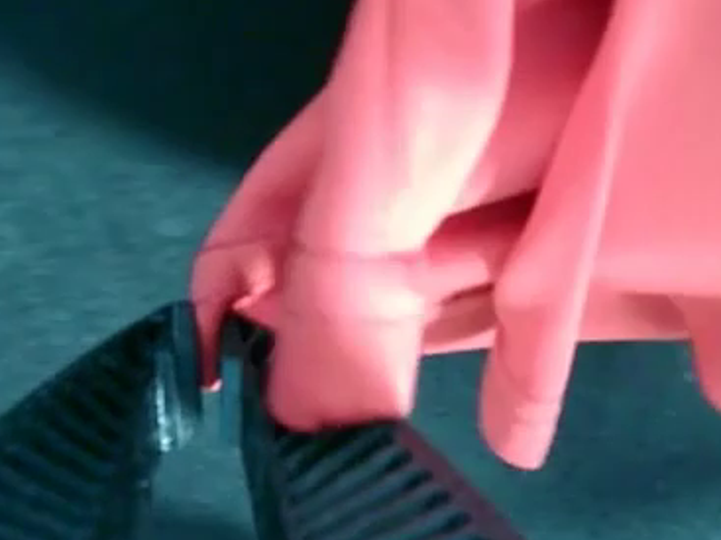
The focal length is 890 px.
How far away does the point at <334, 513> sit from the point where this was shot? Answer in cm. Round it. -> 9 cm.
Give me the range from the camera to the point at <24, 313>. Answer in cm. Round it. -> 17 cm.
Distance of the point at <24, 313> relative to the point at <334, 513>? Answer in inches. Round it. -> 4 in.
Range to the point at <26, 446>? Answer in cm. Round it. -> 10 cm.
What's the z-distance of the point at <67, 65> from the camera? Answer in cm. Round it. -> 15 cm.
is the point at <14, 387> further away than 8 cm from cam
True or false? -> True.
